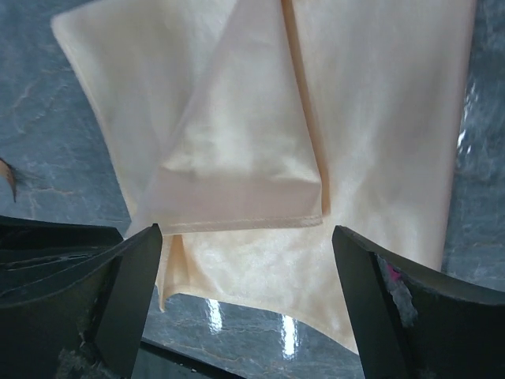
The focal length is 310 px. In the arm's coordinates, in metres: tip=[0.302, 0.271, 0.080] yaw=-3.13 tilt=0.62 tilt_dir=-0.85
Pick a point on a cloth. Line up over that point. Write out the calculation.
Cloth: at (265, 124)
Spot straight below the gripper: (289, 186)
Offset right in the picture ≈ -0.017 m
Offset up in the picture ≈ 0.039 m
Picture right, in the arm's axes = (cos(yaw), sin(yaw)) = (cos(-3.13), sin(-3.13)) = (-1.000, -0.012)
Picture up, in the arm's axes = (-sin(yaw), cos(yaw)) = (0.012, -1.000)
Move = offset right · picture right + offset up · picture up = -0.017 · (-1.000, -0.012) + 0.039 · (0.012, -1.000) = (0.017, -0.039) m
Target = tip + move = (0.302, 0.271) + (0.017, -0.039) = (0.319, 0.232) m
Length of the move = √(0.017² + (-0.039)²) = 0.043 m
Lined up before moving (within 0.02 m)? 0.043 ≥ 0.02, so no
